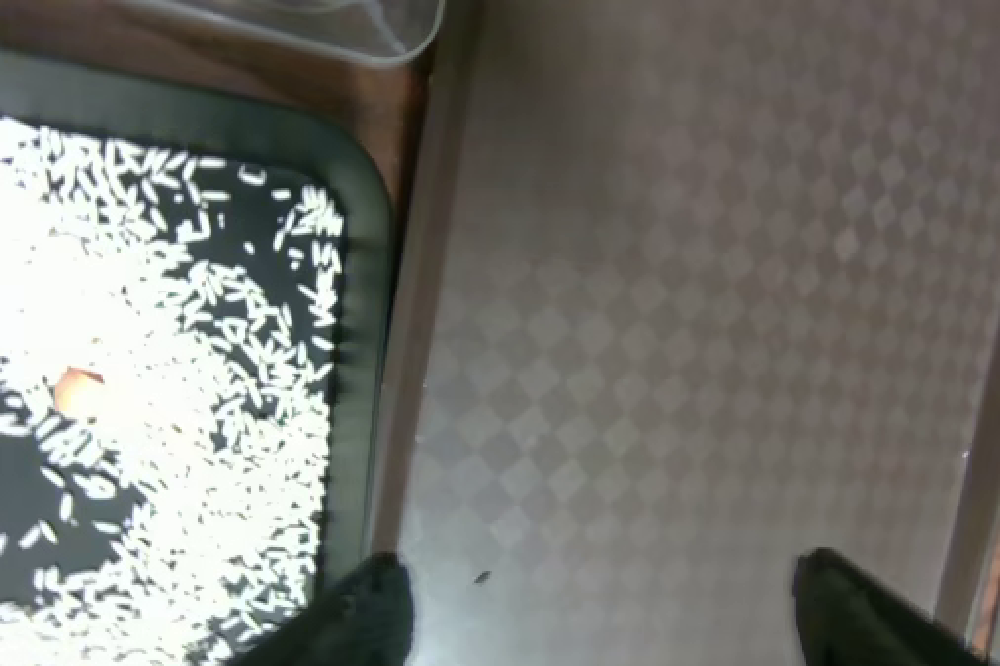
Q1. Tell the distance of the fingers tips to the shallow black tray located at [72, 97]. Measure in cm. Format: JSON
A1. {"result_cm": 17.4}

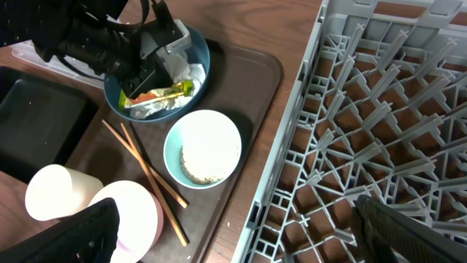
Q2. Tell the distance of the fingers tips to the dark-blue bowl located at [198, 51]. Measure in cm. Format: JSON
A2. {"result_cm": 38.8}

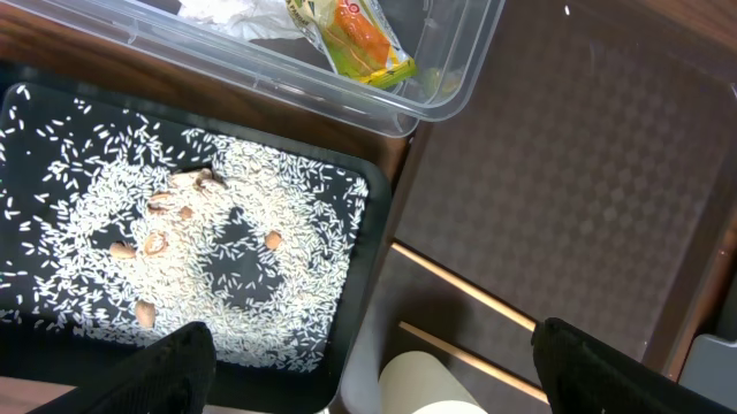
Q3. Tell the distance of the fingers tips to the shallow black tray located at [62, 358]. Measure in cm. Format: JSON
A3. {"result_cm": 27.6}

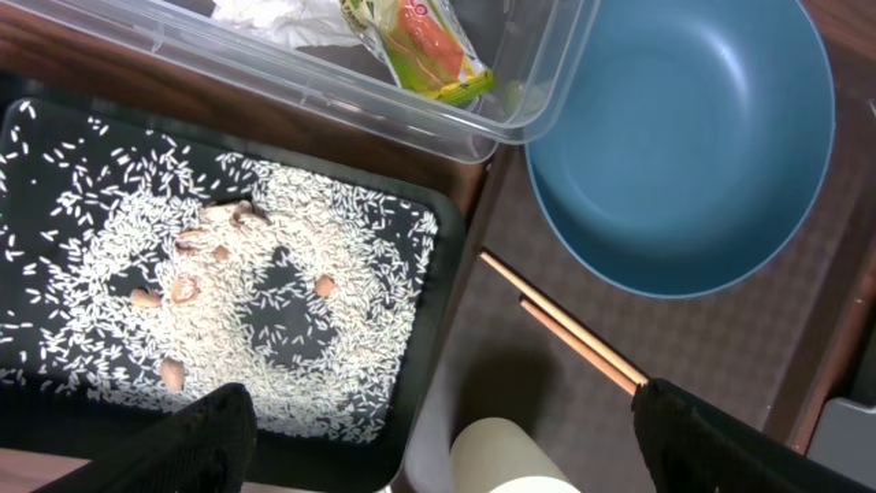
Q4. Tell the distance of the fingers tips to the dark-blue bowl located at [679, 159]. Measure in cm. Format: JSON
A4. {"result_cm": 29.0}

